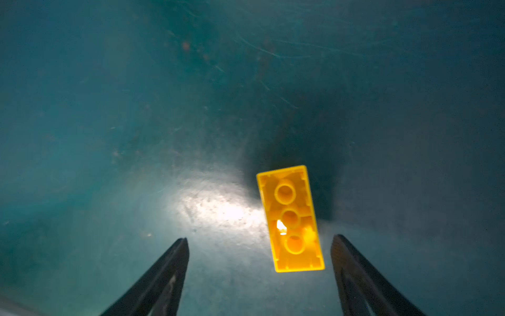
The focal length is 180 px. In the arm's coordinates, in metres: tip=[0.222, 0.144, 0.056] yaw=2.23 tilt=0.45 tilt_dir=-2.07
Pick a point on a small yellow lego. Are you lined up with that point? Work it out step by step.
Small yellow lego: pixel (284, 188)
Spot straight below the gripper: (266, 230)
Offset right in the picture: about 0.012 m
Offset up in the picture: about 0.027 m
Picture right, in the arm's axes = (cos(yaw), sin(yaw)) = (cos(2.23), sin(2.23)) = (-0.612, 0.790)
Picture up, in the arm's axes = (-sin(yaw), cos(yaw)) = (-0.790, -0.612)
Move = offset right * picture right + offset up * picture up = 0.012 * (-0.612, 0.790) + 0.027 * (-0.790, -0.612) = (-0.029, -0.007) m
Target = tip + move = (0.222, 0.144) + (-0.029, -0.007) = (0.193, 0.137) m
Distance to move = sqrt((-0.029)^2 + (-0.007)^2) = 0.030 m
Lined up (within 0.02 m)? 0.030 >= 0.02, so no
